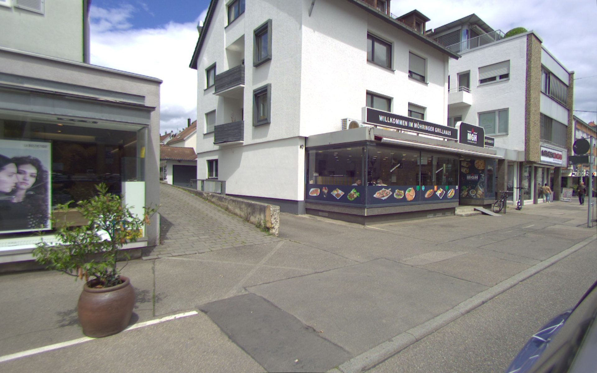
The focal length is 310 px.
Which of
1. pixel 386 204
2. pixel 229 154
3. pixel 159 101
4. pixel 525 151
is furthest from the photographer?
pixel 525 151

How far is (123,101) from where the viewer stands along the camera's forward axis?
18.3 ft

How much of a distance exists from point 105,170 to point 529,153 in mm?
23453

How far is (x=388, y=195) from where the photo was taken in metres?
10.5

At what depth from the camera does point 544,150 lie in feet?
71.9

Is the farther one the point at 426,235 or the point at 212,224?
the point at 426,235

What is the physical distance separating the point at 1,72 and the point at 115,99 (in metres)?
1.50

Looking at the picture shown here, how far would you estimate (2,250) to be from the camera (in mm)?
4187

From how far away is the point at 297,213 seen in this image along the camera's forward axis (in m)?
12.0

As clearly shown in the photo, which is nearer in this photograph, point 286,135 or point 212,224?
point 212,224

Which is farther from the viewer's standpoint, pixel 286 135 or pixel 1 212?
pixel 286 135

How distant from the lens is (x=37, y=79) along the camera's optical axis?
16.0ft

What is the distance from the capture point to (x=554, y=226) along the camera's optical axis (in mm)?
10776

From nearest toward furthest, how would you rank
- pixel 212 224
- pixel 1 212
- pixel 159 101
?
pixel 1 212
pixel 159 101
pixel 212 224

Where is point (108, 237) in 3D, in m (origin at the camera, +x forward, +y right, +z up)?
(5.09, -3.06, -0.86)

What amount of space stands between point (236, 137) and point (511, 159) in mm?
18151

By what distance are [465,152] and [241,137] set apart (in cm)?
1052

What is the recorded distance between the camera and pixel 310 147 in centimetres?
1204

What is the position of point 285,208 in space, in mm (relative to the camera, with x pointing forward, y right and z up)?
(12775, -385, -1001)

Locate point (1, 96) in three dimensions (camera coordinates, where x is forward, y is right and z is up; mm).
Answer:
(4082, -3874, 1100)

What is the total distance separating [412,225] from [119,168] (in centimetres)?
1982

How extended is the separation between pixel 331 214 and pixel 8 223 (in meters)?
8.74

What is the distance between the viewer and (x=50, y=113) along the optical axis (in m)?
4.40
